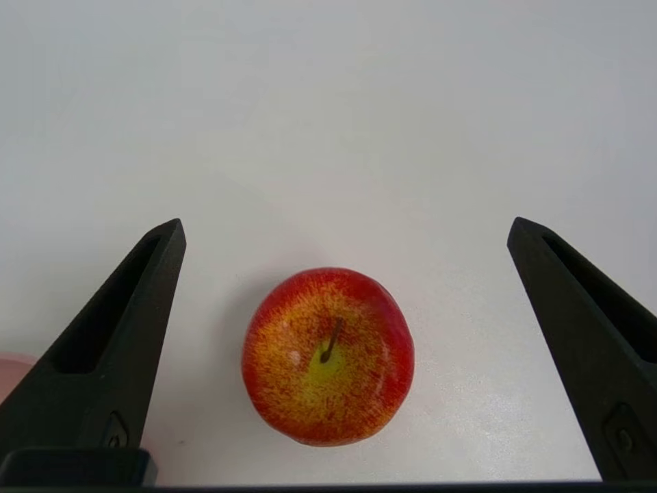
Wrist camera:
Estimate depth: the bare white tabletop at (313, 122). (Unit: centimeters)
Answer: I'd estimate 29.5cm.
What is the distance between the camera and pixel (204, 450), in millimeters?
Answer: Close to 229mm.
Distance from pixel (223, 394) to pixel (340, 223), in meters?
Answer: Around 0.120m, point to point.
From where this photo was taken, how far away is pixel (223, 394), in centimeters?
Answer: It's 23.9cm away.
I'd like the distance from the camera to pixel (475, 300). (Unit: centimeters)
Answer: About 26.1cm from the camera.
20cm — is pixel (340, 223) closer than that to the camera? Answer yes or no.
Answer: no
